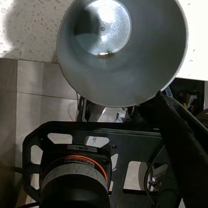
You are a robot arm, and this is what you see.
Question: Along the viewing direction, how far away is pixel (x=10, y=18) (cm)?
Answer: 23.1 cm

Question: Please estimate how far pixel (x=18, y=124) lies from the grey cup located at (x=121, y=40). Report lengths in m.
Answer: 1.141 m

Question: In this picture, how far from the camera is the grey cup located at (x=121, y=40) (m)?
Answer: 0.250 m

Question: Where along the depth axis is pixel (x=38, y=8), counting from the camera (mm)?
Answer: 231 mm

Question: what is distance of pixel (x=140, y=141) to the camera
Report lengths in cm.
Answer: 33.3 cm

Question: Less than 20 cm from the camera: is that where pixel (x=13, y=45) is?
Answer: No

